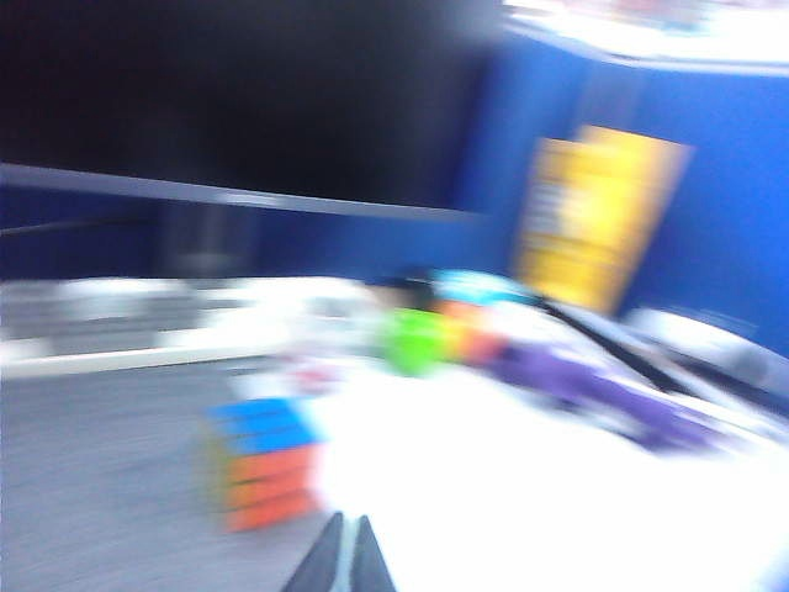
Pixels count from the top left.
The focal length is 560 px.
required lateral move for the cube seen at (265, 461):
Left.
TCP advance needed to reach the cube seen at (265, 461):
18.1 centimeters.
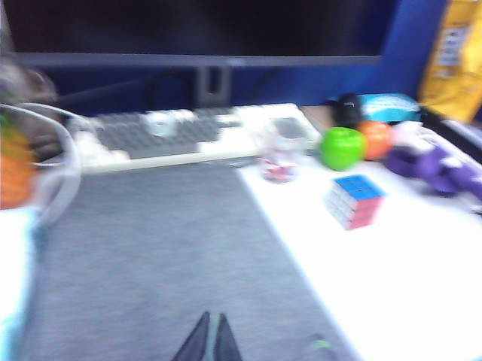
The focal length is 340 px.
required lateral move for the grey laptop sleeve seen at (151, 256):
Left.
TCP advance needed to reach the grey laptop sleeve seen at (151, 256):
23.6 centimeters.
